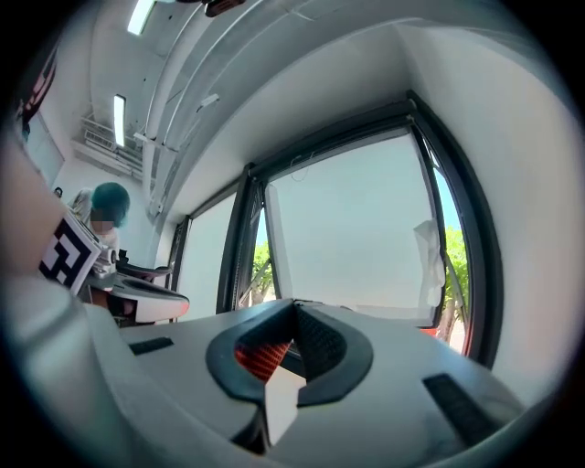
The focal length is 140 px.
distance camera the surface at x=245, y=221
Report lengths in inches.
26.9 inches
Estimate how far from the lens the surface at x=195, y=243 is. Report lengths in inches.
57.9 inches
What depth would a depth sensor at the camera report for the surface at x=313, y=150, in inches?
20.6 inches
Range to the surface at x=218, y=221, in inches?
45.0 inches
